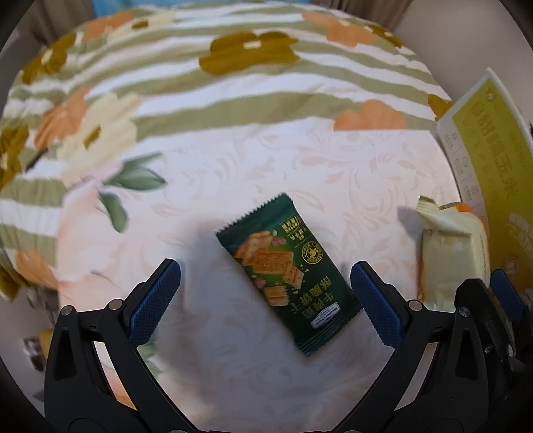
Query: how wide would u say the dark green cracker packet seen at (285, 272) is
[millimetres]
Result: 47 millimeters
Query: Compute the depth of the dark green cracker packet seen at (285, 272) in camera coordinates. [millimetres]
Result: 118 millimeters
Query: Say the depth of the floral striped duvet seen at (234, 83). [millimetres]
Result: 391 millimeters
